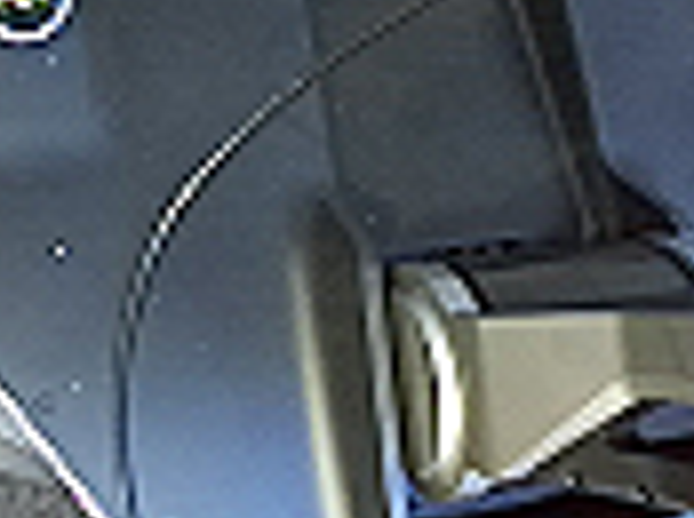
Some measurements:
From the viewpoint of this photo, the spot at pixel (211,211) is 16.2 in away.
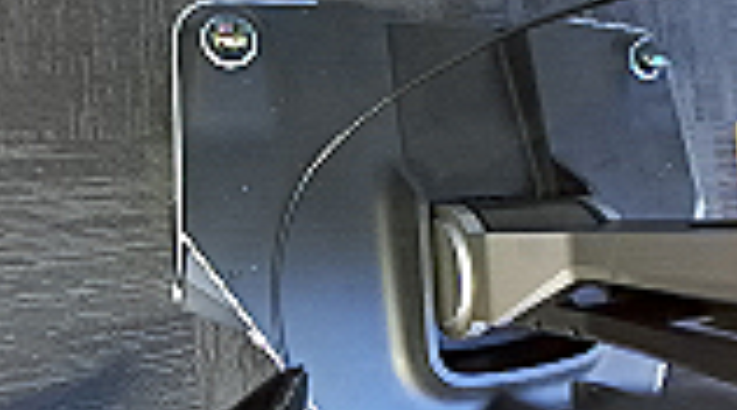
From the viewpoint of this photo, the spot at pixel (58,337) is 23.0 in away.
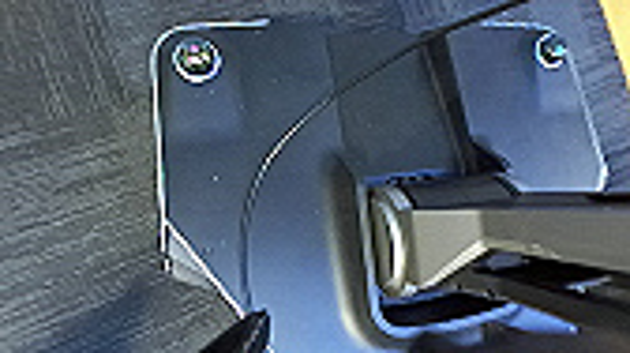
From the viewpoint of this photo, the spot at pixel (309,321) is 14.7 in away.
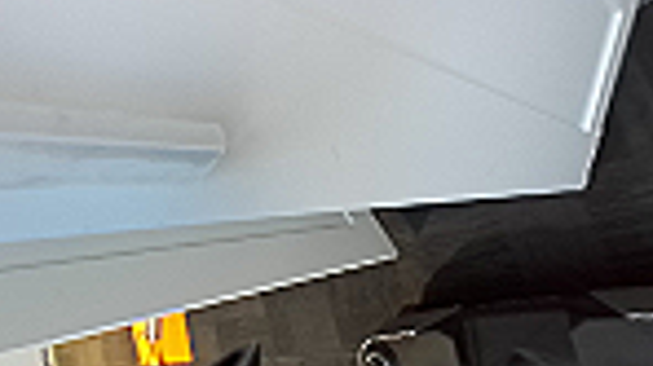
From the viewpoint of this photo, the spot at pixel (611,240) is 30.5 in away.
